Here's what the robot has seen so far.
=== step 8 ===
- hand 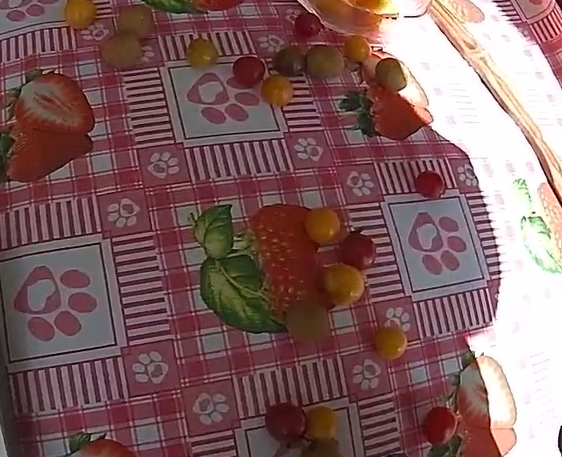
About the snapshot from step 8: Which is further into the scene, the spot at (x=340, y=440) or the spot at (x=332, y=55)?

spot at (x=332, y=55)

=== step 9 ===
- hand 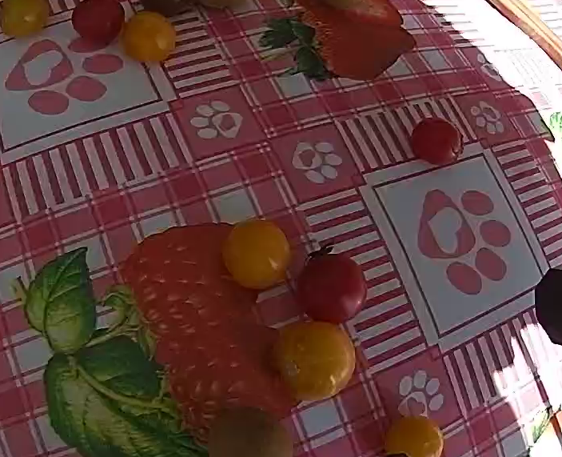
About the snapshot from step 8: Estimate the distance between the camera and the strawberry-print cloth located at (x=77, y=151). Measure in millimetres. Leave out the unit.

290

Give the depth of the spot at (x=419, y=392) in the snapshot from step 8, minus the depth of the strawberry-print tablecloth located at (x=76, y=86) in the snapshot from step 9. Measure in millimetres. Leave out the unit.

116

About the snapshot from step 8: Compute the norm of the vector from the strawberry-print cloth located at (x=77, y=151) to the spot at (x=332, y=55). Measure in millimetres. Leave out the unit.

188

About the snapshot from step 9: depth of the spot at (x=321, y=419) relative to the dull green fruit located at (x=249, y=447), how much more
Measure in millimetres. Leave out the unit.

21

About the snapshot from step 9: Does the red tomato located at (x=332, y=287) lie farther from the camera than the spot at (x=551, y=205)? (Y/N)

N.

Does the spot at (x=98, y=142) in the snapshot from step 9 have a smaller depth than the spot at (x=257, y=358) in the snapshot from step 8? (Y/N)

Y.

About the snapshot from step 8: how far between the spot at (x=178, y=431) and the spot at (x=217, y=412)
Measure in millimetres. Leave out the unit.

24

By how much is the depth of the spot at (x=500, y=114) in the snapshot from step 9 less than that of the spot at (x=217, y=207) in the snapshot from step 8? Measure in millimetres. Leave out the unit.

75

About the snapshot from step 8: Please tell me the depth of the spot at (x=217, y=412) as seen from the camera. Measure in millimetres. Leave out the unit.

259

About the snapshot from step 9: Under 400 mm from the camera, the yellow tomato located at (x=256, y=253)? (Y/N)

Y.

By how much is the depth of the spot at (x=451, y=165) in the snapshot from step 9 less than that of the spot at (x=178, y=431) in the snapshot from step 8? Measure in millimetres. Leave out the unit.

46

